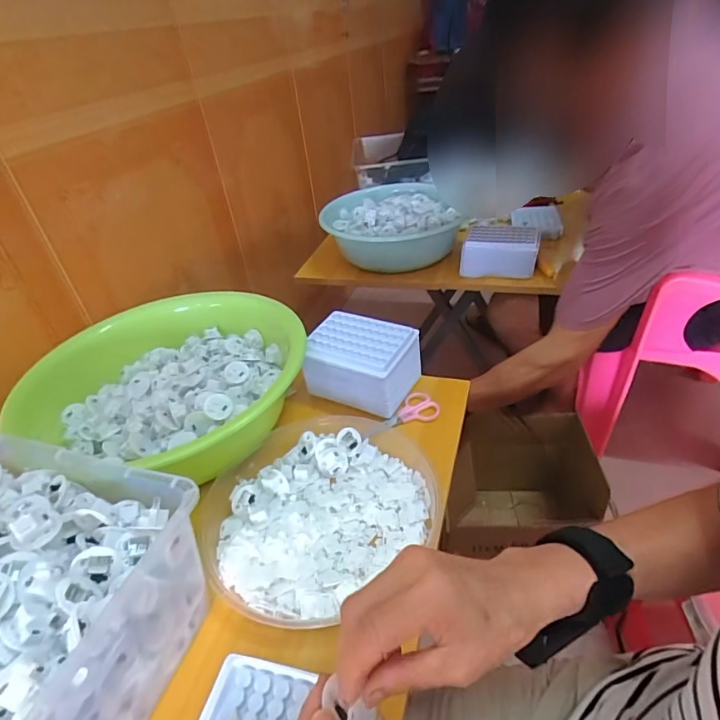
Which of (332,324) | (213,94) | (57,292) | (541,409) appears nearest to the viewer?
(332,324)

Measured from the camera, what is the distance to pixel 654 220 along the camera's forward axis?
0.645 meters

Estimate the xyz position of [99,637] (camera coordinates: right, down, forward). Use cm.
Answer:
(-16.2, 17.2, 28.8)

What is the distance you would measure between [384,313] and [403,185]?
820 millimetres

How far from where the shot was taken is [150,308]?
65.0cm

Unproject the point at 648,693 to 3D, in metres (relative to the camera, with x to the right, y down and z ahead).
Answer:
(0.204, 0.236, 0.329)

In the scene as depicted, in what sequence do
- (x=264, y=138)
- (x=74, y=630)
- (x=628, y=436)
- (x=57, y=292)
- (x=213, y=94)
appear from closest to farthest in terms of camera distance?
(x=74, y=630)
(x=57, y=292)
(x=213, y=94)
(x=264, y=138)
(x=628, y=436)

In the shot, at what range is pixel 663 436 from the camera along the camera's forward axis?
1269 mm

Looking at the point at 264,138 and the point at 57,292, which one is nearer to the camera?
the point at 57,292

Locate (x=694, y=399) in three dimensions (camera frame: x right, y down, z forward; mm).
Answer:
(894, 106, 1240)

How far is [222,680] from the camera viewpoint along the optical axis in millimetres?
347

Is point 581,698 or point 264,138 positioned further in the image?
point 264,138

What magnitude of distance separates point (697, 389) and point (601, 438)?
420 millimetres

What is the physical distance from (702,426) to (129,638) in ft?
4.660

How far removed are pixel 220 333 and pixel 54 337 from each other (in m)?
0.238

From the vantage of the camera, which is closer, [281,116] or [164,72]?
[164,72]

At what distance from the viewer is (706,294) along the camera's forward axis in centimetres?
80.6

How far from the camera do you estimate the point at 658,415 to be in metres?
1.260

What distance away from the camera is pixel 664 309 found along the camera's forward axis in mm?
843

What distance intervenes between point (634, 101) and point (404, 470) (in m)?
1.142

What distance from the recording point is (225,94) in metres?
0.808

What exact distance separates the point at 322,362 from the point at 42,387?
35.1 centimetres

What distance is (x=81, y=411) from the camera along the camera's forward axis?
1.875 feet
